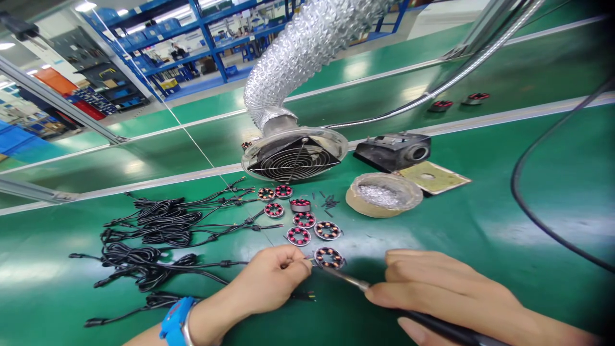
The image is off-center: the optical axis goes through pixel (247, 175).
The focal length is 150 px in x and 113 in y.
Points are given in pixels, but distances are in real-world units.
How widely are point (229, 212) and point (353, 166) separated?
304mm

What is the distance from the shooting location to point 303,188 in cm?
32.4

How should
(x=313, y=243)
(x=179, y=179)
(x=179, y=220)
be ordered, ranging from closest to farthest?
1. (x=313, y=243)
2. (x=179, y=220)
3. (x=179, y=179)

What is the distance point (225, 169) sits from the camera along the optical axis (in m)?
0.44

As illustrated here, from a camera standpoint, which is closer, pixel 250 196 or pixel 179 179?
pixel 250 196

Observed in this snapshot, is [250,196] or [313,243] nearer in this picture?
[313,243]

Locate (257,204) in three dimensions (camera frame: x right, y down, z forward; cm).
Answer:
(2.1, 8.1, 32.6)

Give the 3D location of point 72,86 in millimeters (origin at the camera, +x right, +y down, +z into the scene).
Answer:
(-4280, -2883, 3750)

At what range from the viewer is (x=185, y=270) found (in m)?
0.26

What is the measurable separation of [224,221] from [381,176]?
30.4 centimetres

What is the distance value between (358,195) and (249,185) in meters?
0.21

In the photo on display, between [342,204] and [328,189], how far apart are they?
0.147ft

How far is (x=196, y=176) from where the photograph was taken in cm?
45.2

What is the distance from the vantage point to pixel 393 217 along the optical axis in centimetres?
24.7

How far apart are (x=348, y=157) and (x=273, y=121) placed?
0.20 m

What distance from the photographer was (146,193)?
45.4 centimetres

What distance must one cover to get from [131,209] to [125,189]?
0.11 metres

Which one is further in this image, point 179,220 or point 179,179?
point 179,179

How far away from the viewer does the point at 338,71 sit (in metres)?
4.89

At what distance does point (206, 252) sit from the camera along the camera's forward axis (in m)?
0.33

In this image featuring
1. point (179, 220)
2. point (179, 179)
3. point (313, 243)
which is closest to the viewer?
point (313, 243)

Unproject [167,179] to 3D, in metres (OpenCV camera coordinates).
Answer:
(-0.248, 0.017, 0.476)

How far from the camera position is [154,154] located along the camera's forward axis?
2.546 feet
